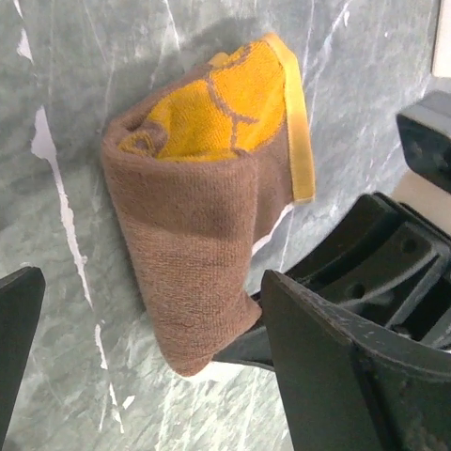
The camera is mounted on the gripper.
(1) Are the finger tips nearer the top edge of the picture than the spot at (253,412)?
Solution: yes
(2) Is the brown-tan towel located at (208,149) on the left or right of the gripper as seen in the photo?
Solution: right
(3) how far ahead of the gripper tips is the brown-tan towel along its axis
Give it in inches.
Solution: 2.9
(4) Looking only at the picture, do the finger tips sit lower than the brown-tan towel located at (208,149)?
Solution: yes
